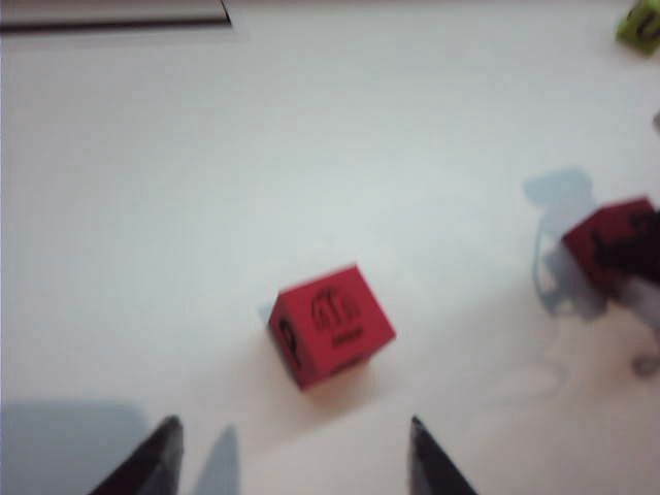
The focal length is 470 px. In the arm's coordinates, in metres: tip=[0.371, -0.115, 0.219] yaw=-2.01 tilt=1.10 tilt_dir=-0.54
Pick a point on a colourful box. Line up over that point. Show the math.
Colourful box: at (328, 324)
Where the gripper would land: below the picture
Error right in the picture ≈ 0.030 m
Error up in the picture ≈ 0.084 m
Picture right, in the arm's axes = (cos(yaw), sin(yaw)) = (cos(-2.01), sin(-2.01)) = (-0.425, -0.905)
Picture up, in the arm's axes = (-sin(yaw), cos(yaw)) = (0.905, -0.425)
Move = error right · picture right + error up · picture up = 0.030 · (-0.425, -0.905) + 0.084 · (0.905, -0.425) = (0.063, -0.063) m
Target = tip + move = (0.371, -0.115) + (0.063, -0.063) = (0.434, -0.178) m
Distance to move = √(0.063² + (-0.063)²) = 0.089 m
Lined up before moving (within 0.02 m)? 0.089 ≥ 0.02, so no
